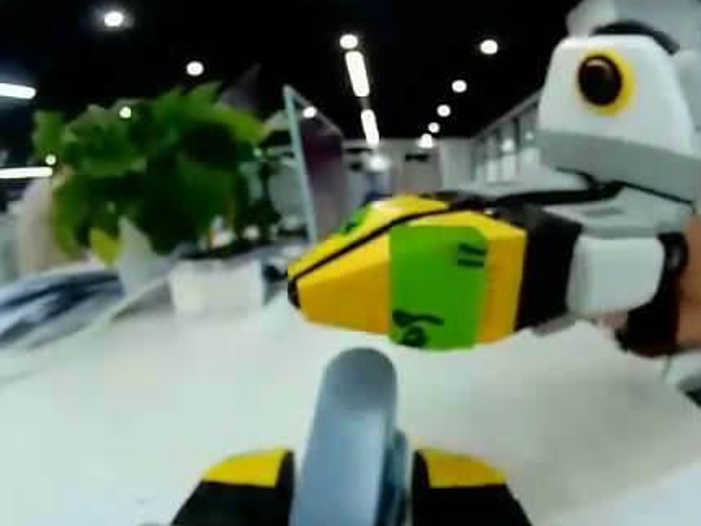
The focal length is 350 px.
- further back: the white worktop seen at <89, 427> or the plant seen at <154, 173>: The plant.
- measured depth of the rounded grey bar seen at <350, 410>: 81 mm.
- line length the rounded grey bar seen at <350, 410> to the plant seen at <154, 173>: 307 mm.
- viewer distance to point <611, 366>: 178 mm.
